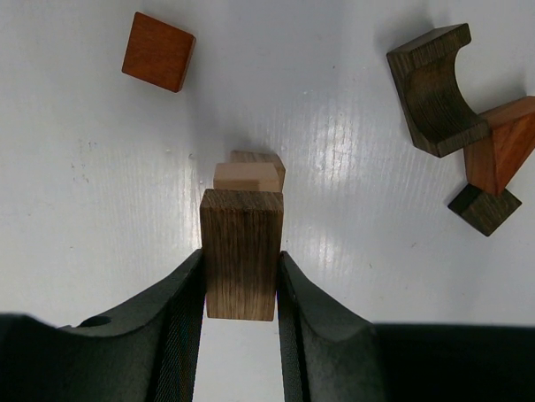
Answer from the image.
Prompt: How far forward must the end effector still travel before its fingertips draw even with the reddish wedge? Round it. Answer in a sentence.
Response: Measured along the approach axis, the fingertips are short of the reddish wedge by 7cm.

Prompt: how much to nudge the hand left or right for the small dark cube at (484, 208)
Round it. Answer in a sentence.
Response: Relative to the jaws, the side-to-side position of the small dark cube at (484, 208) is 15cm to the right.

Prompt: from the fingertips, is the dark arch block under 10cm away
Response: no

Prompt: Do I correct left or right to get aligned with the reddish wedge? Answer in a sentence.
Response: Relative to my fingers, the reddish wedge is on my right.

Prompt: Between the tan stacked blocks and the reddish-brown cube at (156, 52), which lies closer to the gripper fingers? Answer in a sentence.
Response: Of the tan stacked blocks and the reddish-brown cube at (156, 52), the one with less distance to the fingertips is the tan stacked blocks.

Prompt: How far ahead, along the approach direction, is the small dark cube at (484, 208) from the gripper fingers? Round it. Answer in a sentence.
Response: The gripper's remaining advance to be level with the small dark cube at (484, 208) is 6cm.

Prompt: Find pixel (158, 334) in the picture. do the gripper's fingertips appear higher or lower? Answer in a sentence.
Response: The gripper's fingertips are higher in the picture.

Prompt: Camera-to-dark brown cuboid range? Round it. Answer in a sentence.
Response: The dark brown cuboid lies at roughly 13cm from the camera.

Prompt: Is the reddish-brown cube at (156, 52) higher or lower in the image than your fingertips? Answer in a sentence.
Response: The reddish-brown cube at (156, 52) is higher in the image.

